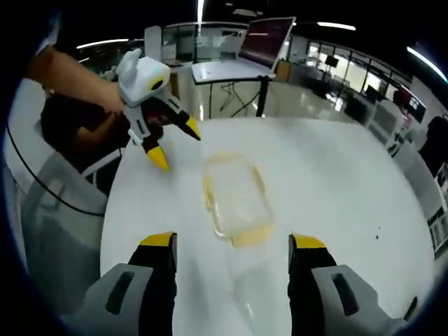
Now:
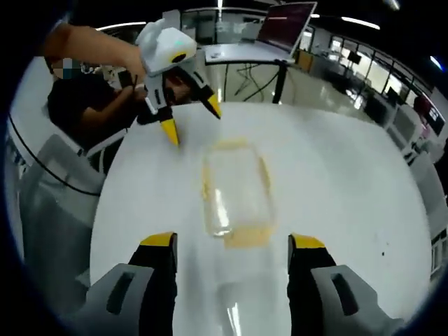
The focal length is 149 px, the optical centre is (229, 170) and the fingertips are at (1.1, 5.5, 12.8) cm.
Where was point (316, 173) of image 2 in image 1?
[304, 176]
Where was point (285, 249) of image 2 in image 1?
[286, 248]
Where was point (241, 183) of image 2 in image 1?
[239, 190]
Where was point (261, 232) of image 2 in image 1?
[262, 230]
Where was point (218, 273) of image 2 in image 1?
[223, 272]
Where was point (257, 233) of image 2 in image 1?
[259, 231]
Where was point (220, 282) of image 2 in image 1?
[225, 280]
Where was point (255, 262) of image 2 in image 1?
[258, 259]
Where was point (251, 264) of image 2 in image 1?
[254, 261]
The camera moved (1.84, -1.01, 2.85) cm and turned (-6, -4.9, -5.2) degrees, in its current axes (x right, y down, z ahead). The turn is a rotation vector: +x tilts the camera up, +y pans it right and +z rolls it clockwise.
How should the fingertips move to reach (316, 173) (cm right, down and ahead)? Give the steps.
In image 1: (304, 176)
Lens distortion: too large to triangulate
Depth by eye: about 26.6 cm
Right of the camera: about 17.5 cm
Down from the camera: about 0.8 cm
Offset = (right, down, depth) - fingertips = (17.5, 0.8, 26.6) - (1.1, 5.5, 12.8) = (16.4, -4.7, 13.8) cm
Would the fingertips close on that exact spot? no
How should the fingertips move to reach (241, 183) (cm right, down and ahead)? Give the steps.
In image 1: (239, 190)
Lens distortion: too large to triangulate
Depth by eye: about 24.7 cm
Right of the camera = (x - centre x) * depth / focal length = (241 - 229) * 24.7 / 149 = 2.0 cm
Down from the camera = (y - centre y) * depth / focal length = (183 - 170) * 24.7 / 149 = 2.2 cm
Offset = (right, down, depth) - fingertips = (2.0, 2.2, 24.7) - (1.1, 5.5, 12.8) = (0.9, -3.3, 11.9) cm
Would the fingertips close on that exact spot? no
